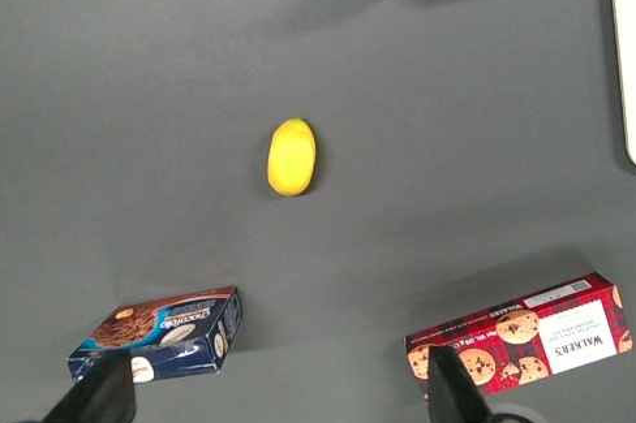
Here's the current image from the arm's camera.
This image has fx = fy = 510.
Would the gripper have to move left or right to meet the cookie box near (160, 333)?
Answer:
left
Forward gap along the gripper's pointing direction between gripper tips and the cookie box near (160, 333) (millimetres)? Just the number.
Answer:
286
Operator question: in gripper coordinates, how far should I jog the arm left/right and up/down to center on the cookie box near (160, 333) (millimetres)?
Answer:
left by 128, down by 134
